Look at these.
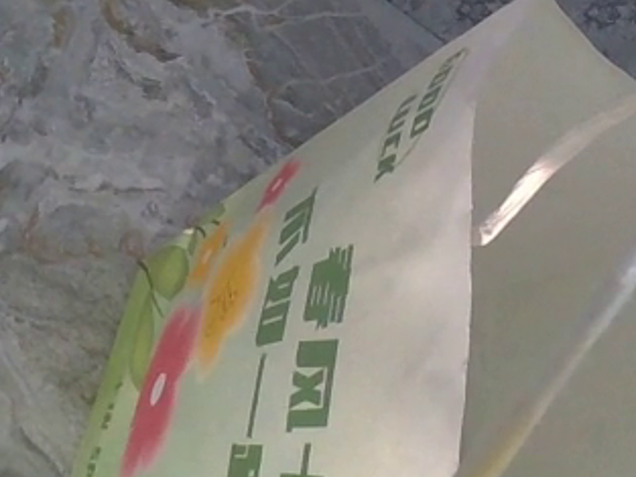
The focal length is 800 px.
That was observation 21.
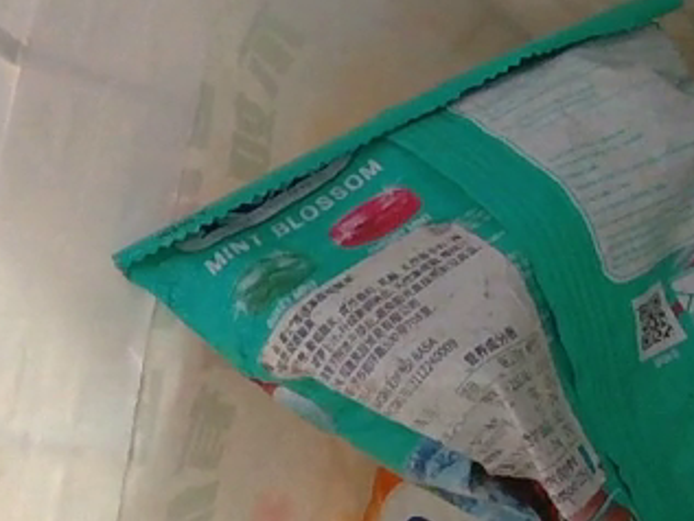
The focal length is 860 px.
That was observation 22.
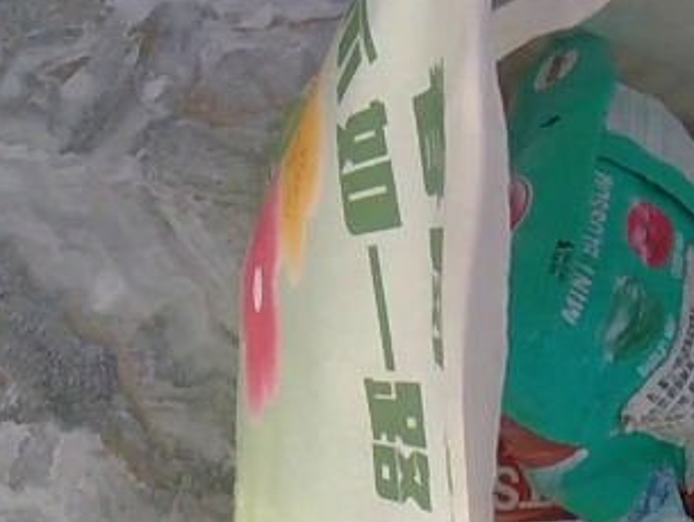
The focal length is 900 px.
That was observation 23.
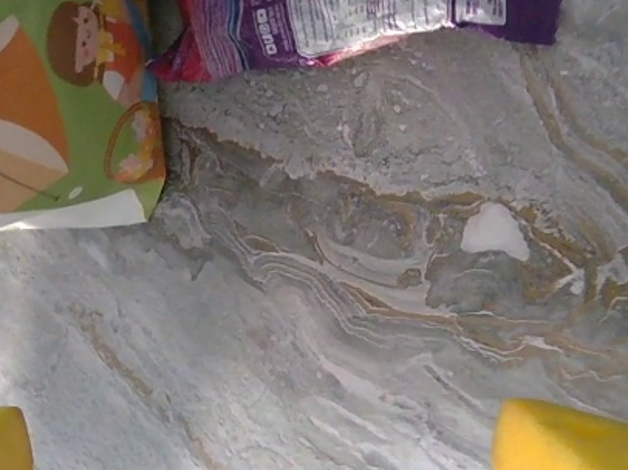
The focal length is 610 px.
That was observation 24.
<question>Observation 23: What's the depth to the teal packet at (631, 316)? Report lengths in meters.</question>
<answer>0.150 metres</answer>
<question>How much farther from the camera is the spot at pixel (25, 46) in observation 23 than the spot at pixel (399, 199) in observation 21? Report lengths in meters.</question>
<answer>0.166 metres</answer>
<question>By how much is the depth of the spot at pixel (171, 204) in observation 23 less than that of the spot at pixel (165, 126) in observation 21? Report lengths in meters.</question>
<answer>0.080 metres</answer>
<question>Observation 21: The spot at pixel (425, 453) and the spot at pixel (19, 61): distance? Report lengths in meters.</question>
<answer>0.323 metres</answer>
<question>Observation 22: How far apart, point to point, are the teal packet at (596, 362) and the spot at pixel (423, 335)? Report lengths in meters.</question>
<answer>0.032 metres</answer>
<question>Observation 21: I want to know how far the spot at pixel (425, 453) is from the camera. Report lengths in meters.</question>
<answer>0.132 metres</answer>
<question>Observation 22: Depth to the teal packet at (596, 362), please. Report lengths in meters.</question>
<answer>0.157 metres</answer>
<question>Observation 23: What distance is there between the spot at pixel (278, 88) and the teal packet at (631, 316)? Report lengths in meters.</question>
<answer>0.230 metres</answer>
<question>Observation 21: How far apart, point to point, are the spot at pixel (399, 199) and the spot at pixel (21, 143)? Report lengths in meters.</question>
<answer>0.257 metres</answer>
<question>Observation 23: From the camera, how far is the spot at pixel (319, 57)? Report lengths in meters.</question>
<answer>0.359 metres</answer>
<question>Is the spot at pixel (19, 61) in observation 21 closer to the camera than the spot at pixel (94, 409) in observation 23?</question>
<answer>no</answer>
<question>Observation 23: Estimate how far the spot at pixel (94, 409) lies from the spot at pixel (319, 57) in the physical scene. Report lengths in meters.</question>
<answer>0.155 metres</answer>
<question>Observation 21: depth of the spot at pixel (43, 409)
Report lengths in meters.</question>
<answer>0.352 metres</answer>
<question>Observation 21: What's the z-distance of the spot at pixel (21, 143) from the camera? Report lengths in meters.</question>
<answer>0.377 metres</answer>
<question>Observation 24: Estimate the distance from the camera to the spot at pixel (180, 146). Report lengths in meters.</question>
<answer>0.270 metres</answer>
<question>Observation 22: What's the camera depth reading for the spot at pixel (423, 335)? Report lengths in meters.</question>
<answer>0.151 metres</answer>
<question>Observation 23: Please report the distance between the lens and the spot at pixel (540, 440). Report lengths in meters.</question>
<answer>0.155 metres</answer>
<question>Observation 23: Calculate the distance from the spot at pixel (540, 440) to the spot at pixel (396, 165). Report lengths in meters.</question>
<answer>0.063 metres</answer>
